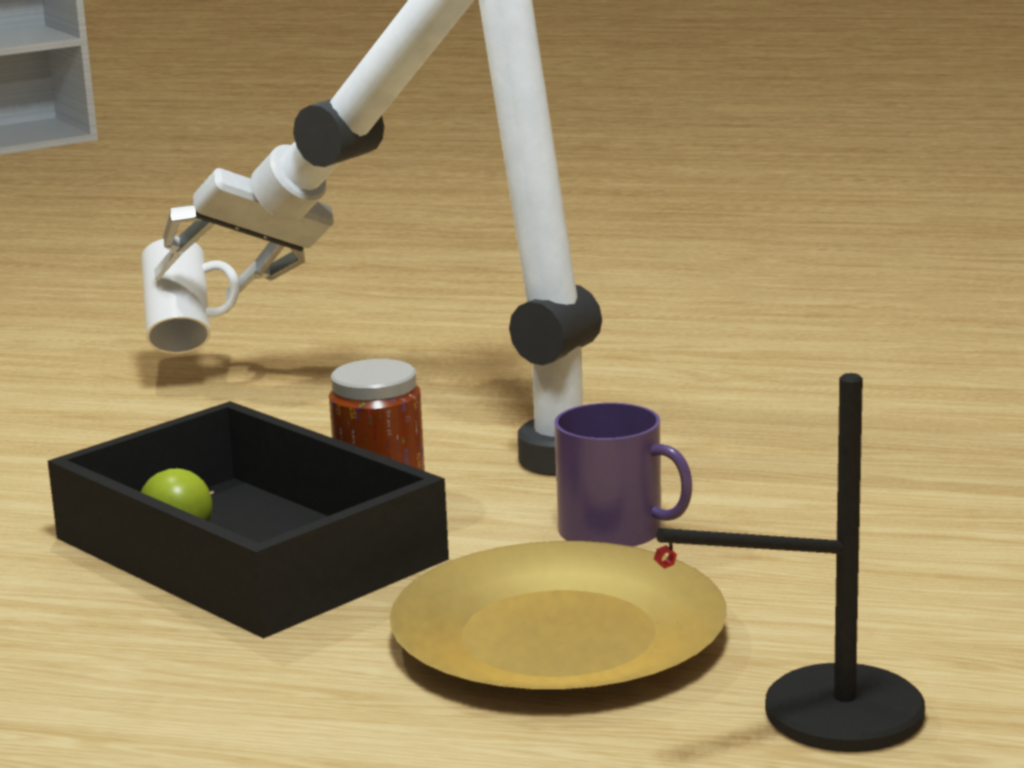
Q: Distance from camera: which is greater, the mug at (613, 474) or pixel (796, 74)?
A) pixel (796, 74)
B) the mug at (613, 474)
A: A
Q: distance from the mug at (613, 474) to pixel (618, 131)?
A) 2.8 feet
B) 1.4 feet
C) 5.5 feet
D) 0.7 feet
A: C
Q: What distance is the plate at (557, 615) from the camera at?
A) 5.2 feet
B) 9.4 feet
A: A
